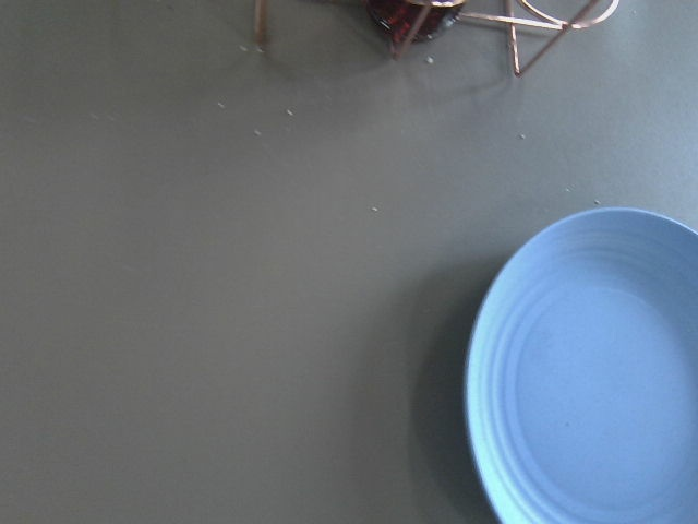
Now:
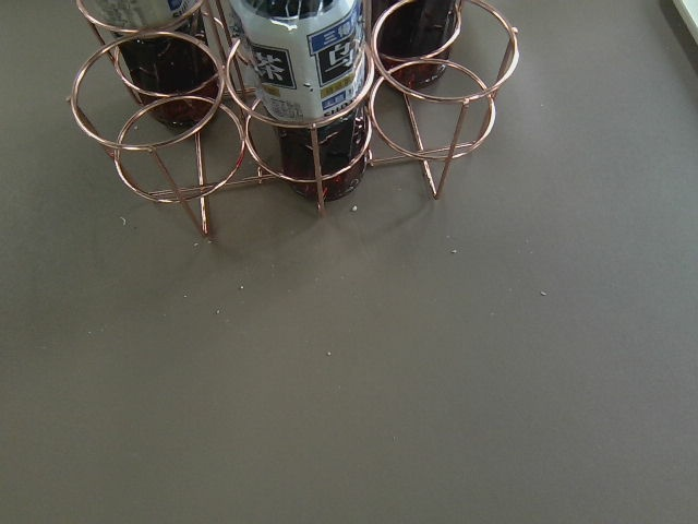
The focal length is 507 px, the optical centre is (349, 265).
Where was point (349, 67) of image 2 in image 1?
out of view
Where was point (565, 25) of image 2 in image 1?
out of view
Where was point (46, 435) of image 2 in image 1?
out of view
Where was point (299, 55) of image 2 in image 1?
out of view
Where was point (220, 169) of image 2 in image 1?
out of view
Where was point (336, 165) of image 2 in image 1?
out of view
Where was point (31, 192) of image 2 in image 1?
out of view
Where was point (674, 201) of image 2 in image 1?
out of view
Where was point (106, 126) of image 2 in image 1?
out of view
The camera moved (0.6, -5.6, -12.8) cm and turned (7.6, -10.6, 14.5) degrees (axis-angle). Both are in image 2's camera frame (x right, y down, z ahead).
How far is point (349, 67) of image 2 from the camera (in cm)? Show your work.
Same point in image 1: out of view, so can't triangulate
Estimated depth ≈ 26.5 cm
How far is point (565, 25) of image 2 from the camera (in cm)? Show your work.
Same point in image 1: out of view, so can't triangulate
Estimated depth ≈ 45.6 cm
